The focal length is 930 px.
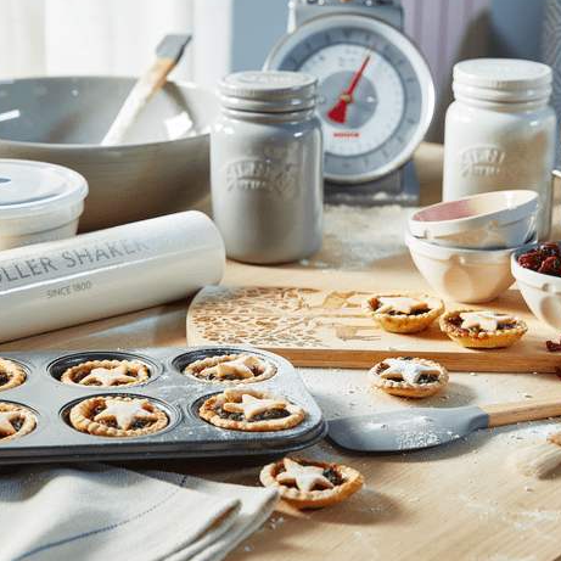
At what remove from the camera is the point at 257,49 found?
111 inches

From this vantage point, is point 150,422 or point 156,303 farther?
point 156,303

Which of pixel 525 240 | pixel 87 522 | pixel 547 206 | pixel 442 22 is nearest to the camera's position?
pixel 87 522

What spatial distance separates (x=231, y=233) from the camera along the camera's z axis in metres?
1.31

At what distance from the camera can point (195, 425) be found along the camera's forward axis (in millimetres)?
809

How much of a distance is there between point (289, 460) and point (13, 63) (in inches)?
55.8

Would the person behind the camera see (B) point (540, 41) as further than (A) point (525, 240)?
Yes

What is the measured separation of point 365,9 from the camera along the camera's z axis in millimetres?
1463

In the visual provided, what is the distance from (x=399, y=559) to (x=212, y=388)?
25cm

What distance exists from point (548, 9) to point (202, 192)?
1320 mm

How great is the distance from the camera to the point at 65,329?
1.12 meters

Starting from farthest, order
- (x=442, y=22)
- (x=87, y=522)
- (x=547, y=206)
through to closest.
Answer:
(x=442, y=22) → (x=547, y=206) → (x=87, y=522)

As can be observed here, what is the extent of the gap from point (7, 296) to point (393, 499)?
0.51 metres

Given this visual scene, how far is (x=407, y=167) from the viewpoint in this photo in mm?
1659

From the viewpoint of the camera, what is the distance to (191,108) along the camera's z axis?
1562 millimetres

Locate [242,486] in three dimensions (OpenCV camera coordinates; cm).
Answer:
(-3, 17, 79)

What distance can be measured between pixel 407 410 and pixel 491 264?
0.95ft

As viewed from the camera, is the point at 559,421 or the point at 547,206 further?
the point at 547,206

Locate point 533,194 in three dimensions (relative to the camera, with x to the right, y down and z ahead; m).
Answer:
(0.32, -0.11, 1.16)

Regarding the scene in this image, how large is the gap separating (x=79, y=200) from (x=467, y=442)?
58 cm

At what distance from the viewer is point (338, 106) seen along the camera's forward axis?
1492 mm

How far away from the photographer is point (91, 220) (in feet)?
4.37

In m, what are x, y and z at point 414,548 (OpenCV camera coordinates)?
(0.10, 0.21, 0.72)
